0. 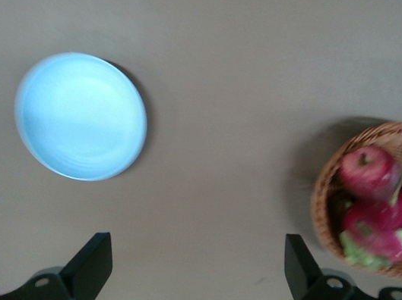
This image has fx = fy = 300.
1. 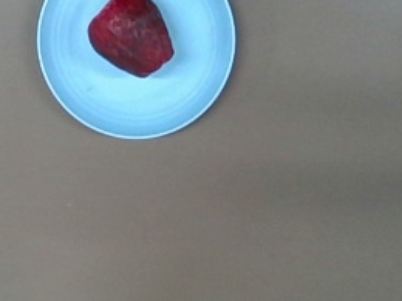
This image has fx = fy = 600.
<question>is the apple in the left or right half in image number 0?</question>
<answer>right</answer>
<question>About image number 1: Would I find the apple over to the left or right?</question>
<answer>left</answer>
